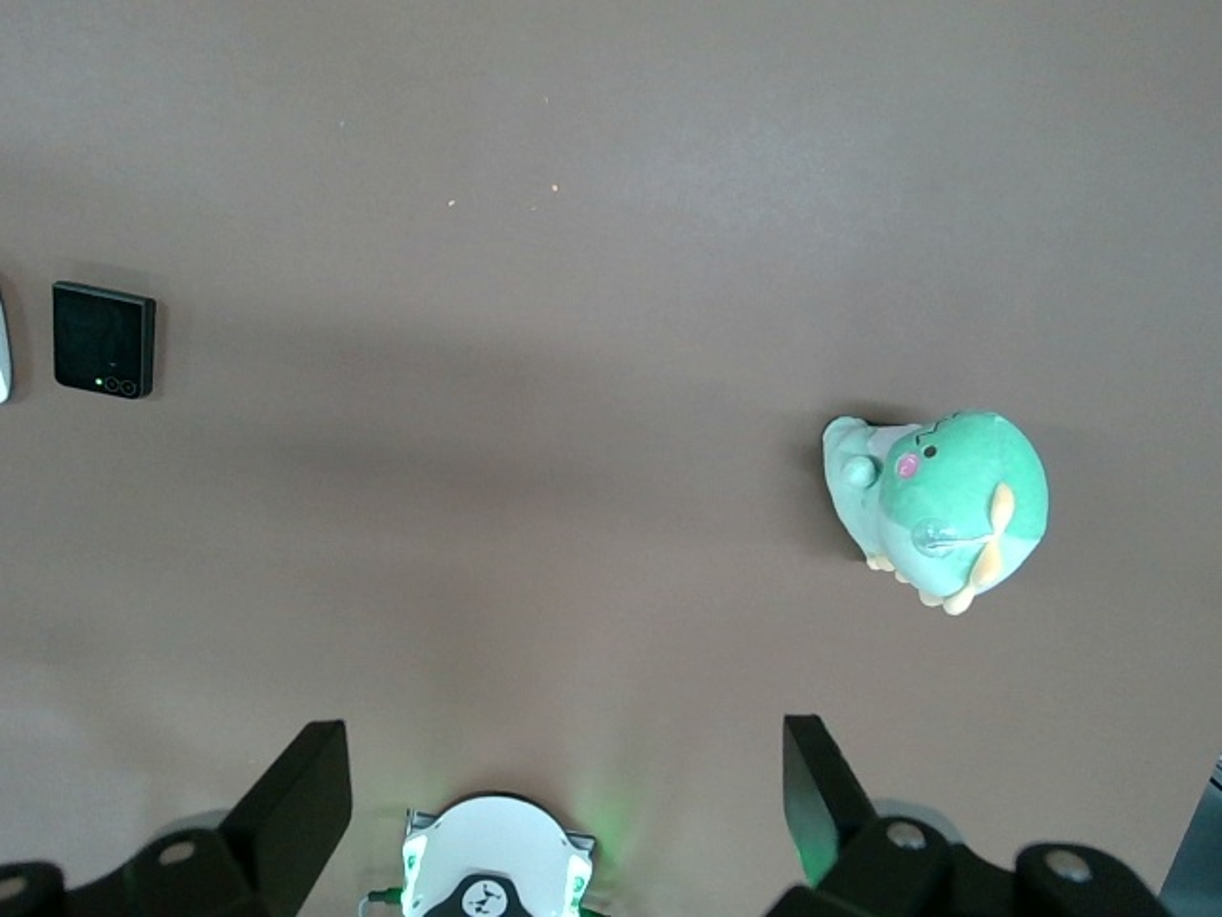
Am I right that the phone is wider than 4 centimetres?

yes

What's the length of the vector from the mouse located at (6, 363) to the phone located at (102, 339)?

about 9 centimetres

